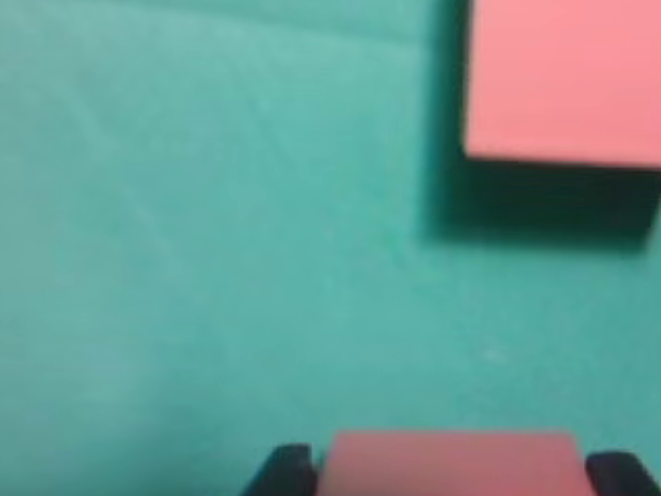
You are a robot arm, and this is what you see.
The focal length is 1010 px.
**From this vantage point, how far off is the green table at (104, 178)? Reply in plain English.**
That's 14.1 cm.

**Depth ordering question: the spot at (587, 488) in front of the spot at (48, 451) relative to the camera? Answer yes or no.**
yes

**Work out how far the spot at (211, 459) is from the camera's viewpoint. Reply in plain English.**
It's 15.0 cm away.

**Camera distance of the spot at (653, 89)? Reply in plain English.**
10.1 cm from the camera.

